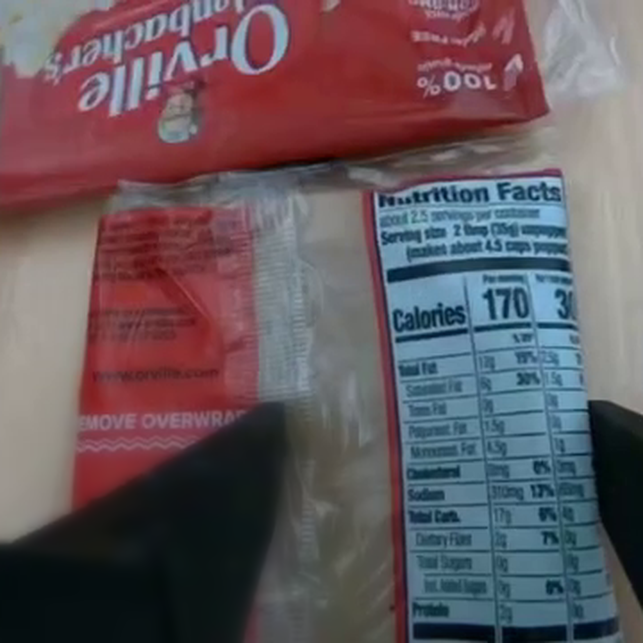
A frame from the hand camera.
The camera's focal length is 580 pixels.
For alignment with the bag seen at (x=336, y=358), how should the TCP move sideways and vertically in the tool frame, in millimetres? The move is 18 mm left and 12 mm up.
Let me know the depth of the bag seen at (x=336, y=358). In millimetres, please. The depth is 108 mm.
